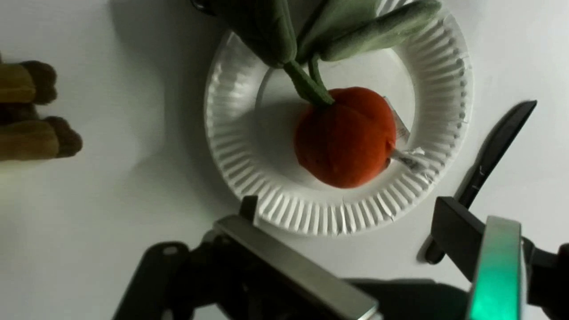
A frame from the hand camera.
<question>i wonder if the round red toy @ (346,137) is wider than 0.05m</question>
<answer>yes</answer>
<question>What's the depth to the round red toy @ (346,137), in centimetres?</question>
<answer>21.6cm</answer>
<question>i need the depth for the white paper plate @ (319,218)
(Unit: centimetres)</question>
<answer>30.8cm</answer>
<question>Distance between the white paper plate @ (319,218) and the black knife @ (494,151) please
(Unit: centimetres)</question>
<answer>17.7cm</answer>
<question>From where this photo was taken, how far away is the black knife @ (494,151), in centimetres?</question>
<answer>30.9cm</answer>
